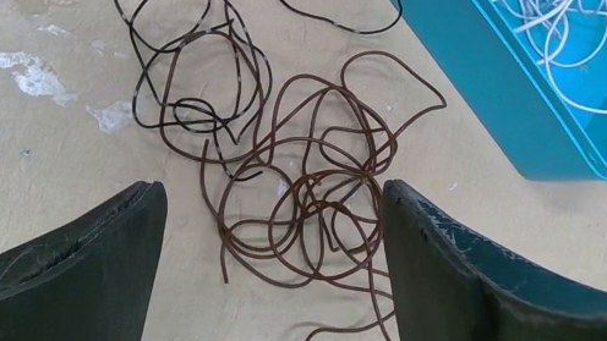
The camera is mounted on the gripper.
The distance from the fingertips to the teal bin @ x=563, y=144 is 20.8 cm.
